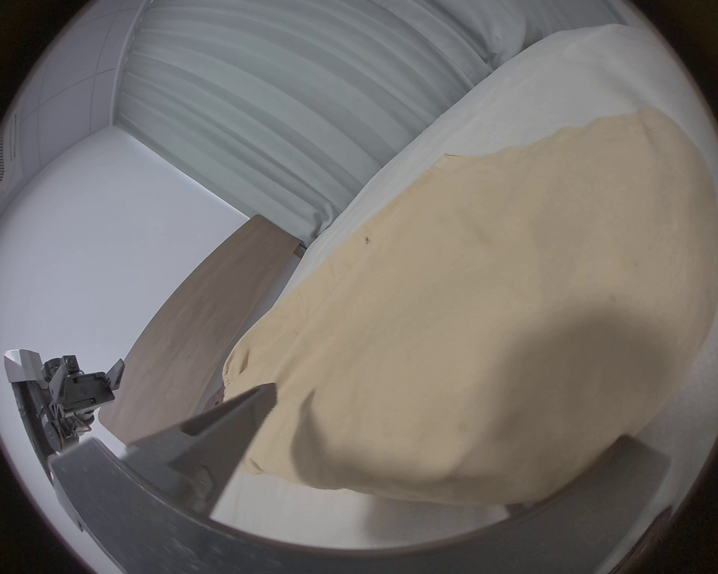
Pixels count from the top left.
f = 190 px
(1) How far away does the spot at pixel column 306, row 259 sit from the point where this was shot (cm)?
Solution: 97.2
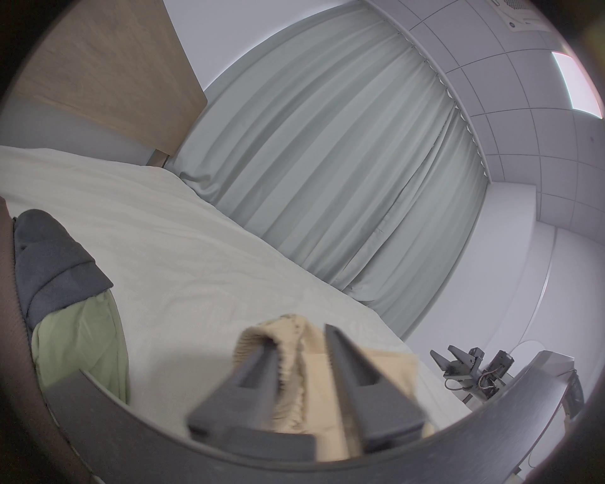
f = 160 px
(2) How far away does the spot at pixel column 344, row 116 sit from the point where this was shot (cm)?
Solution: 88.8
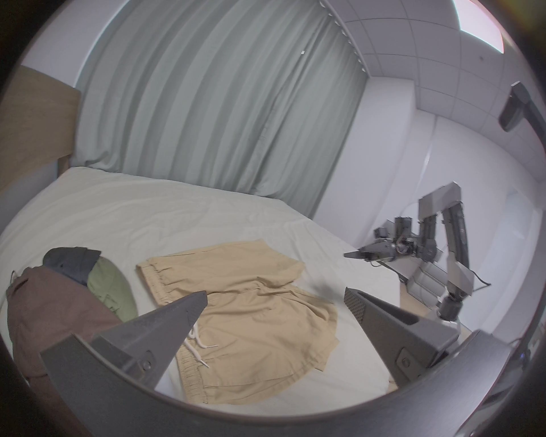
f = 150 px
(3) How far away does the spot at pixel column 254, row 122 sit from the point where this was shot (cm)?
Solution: 112.5
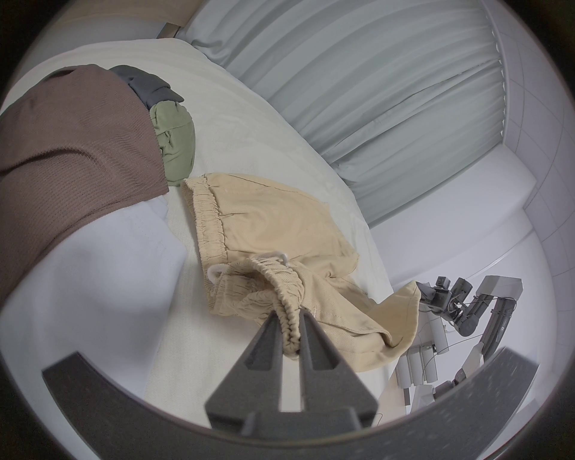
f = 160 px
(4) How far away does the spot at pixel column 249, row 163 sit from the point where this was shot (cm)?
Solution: 30.9
